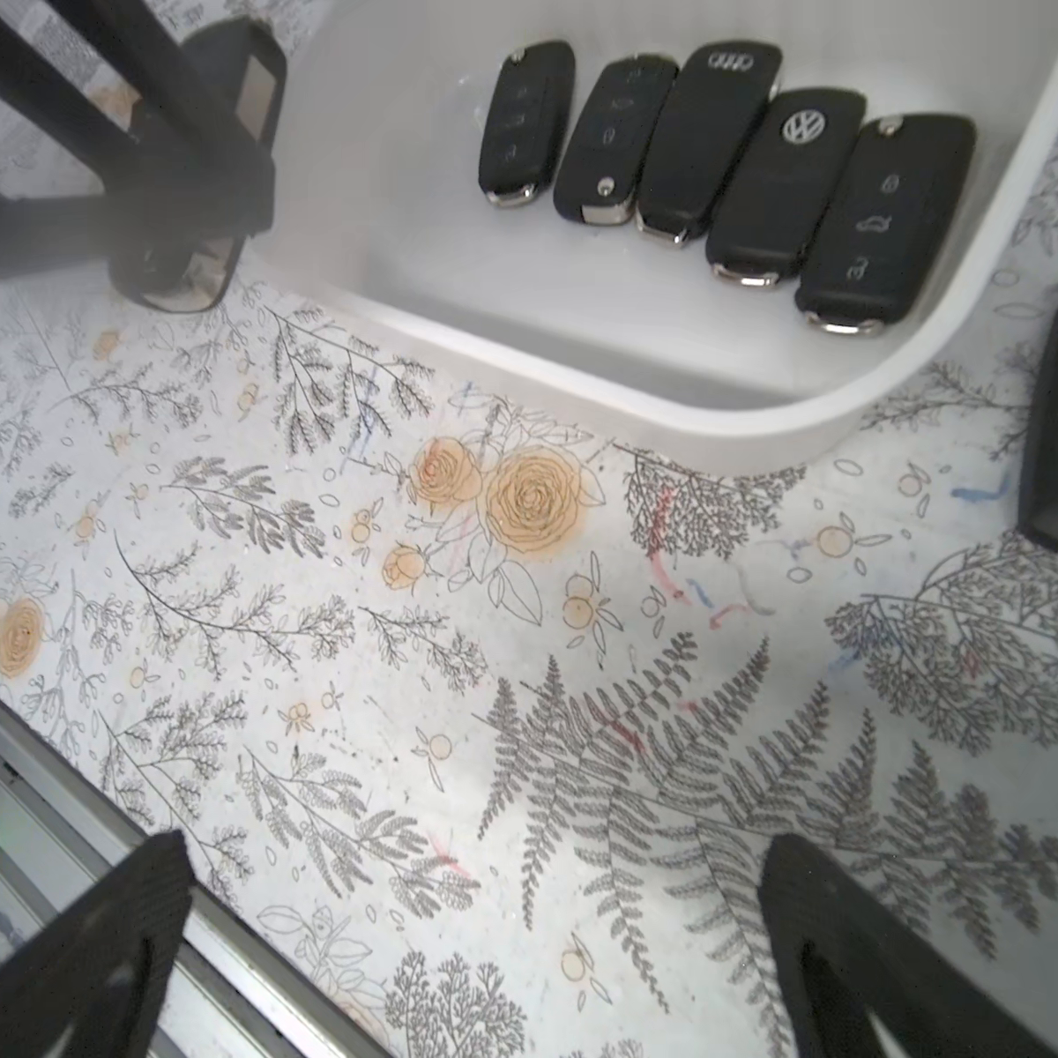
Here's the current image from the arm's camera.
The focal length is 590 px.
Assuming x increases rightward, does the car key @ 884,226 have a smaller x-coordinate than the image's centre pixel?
no
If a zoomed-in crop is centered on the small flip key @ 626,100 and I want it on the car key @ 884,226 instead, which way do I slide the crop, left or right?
right
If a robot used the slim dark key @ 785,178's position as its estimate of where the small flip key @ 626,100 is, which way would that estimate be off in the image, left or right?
right
